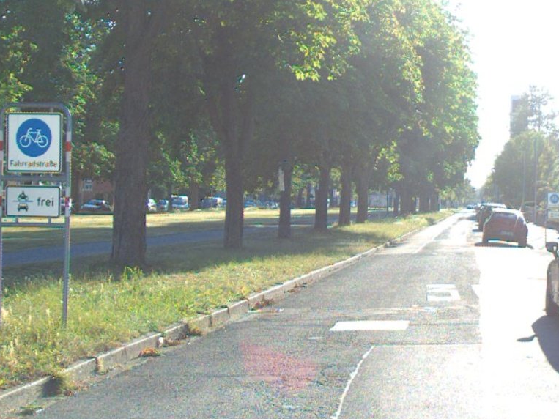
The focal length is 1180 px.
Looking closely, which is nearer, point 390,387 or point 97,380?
point 390,387

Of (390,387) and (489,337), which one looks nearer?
(390,387)

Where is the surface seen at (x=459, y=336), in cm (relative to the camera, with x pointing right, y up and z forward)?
(231, -156, 1508)

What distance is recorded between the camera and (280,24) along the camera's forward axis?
28047mm

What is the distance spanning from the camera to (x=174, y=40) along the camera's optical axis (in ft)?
72.8

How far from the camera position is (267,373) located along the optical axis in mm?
12138

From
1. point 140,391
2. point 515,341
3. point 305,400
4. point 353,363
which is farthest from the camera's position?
point 515,341

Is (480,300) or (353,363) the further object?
(480,300)

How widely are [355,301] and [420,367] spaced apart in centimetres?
973

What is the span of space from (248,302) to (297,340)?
4229 mm

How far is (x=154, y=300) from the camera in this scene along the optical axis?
1778 centimetres

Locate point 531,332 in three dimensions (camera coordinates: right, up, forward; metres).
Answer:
(3.33, -1.57, 15.46)

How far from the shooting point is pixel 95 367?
1168 centimetres

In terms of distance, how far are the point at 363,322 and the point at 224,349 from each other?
3.64m

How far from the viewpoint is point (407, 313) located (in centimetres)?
1910

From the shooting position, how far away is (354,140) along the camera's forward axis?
5224cm

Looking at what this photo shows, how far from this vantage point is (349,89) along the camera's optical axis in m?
39.5

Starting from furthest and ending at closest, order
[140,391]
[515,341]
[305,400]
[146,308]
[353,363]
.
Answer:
1. [146,308]
2. [515,341]
3. [353,363]
4. [140,391]
5. [305,400]

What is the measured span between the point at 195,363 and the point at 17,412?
3.82 meters

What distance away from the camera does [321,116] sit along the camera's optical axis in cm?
4095

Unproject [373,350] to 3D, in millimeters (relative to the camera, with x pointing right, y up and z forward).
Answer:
(1098, -1575, 13852)

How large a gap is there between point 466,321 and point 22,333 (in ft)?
22.9

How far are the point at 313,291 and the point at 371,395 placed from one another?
14698mm
